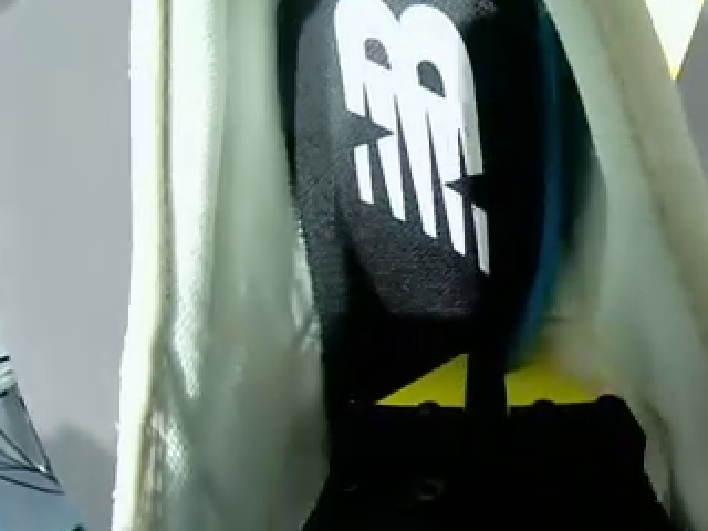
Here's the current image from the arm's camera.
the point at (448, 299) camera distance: 0.107 m.
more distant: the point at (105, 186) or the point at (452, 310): The point at (105, 186).
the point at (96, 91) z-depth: 0.193 m.
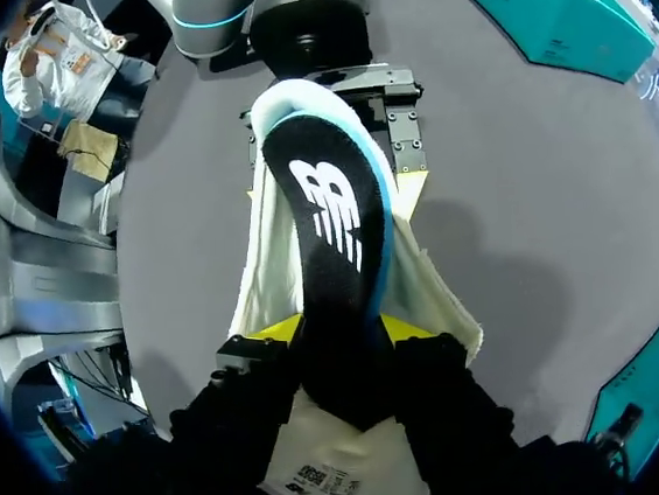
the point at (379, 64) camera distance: 0.128 m.
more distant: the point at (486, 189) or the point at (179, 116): The point at (179, 116).
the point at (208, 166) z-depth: 0.242 m.
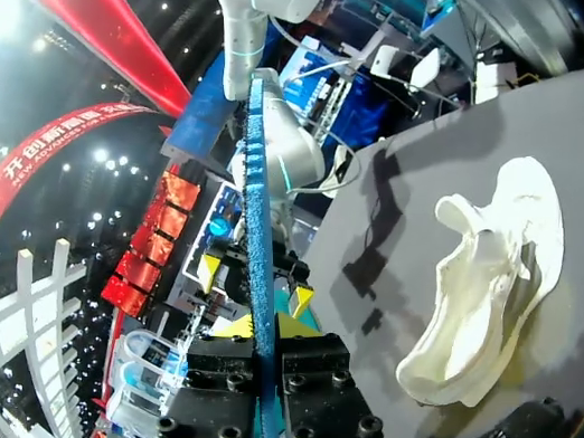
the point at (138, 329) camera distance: 5.375 m.
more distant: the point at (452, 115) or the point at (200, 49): The point at (200, 49).
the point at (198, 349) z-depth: 0.071 m.
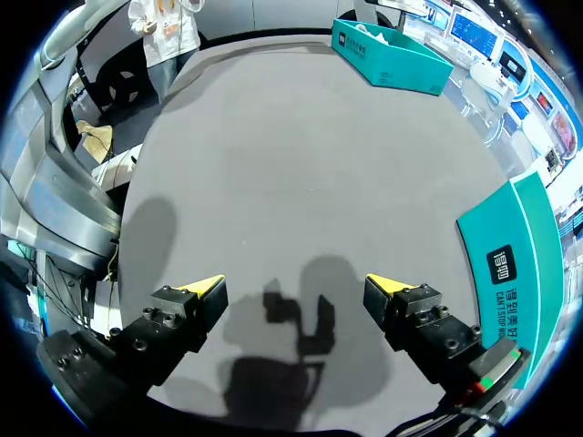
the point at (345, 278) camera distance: 0.230 m.
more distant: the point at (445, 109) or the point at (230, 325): The point at (445, 109).
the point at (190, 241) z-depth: 0.251 m.
